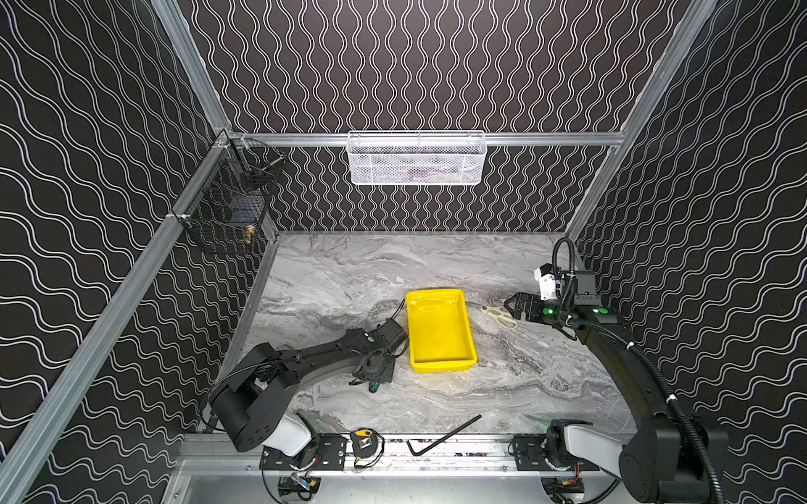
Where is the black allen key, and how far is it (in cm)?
(450, 433), 78.3 cm
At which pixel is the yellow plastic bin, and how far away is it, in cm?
(441, 335), 94.0 cm
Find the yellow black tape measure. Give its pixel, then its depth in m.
(364, 440), 0.749 m
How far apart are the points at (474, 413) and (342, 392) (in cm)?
35.6
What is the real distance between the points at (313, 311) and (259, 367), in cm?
53.4
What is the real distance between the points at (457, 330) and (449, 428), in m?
0.28
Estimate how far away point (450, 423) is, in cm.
80.4
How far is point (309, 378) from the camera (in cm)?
50.1
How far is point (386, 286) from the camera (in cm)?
107.2
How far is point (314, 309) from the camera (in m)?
1.02
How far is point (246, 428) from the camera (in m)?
0.43
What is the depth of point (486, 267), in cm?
113.3
